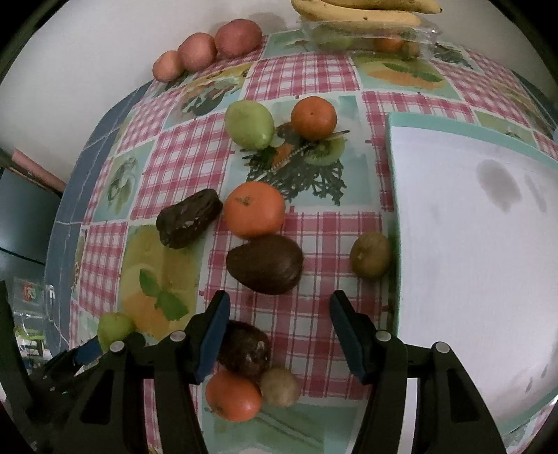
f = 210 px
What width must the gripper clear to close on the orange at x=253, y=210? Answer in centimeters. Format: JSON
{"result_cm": 3.9}

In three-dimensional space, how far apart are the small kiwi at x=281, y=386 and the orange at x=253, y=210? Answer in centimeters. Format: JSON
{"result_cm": 10.4}

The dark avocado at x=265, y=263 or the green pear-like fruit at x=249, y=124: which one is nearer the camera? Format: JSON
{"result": "dark avocado"}

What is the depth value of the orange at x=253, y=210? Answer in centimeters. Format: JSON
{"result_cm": 12.4}

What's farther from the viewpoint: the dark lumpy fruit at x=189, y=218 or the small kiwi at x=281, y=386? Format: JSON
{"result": "dark lumpy fruit"}

